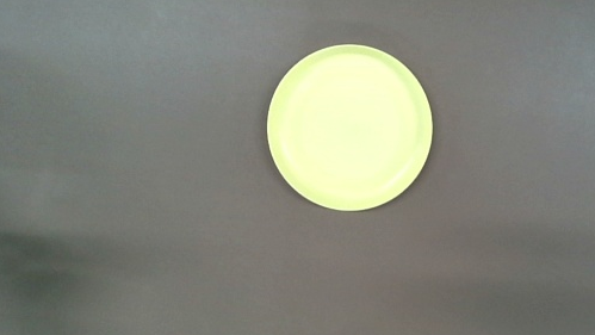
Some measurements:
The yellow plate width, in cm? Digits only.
18.7
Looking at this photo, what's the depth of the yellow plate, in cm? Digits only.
52.8
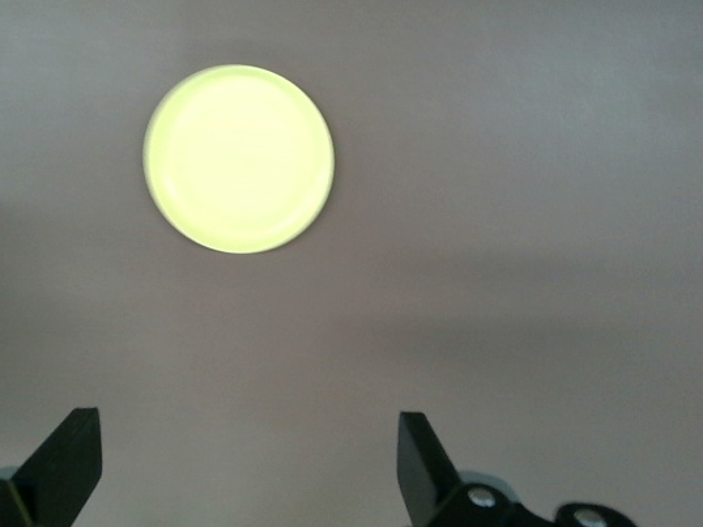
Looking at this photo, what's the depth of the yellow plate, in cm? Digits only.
51.5
